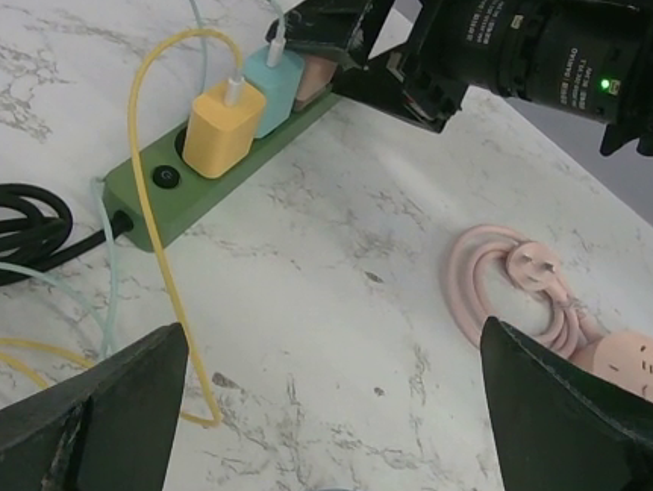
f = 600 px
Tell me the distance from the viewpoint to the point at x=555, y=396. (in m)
Approximately 0.098 m.
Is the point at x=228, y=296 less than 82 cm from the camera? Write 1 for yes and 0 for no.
1
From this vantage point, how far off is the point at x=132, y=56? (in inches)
Approximately 16.8 in.
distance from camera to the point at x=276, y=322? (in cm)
Maybe 35.7 cm.
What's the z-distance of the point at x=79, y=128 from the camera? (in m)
Roughly 0.379 m.
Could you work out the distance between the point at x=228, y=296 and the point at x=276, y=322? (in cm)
About 3.3 cm.
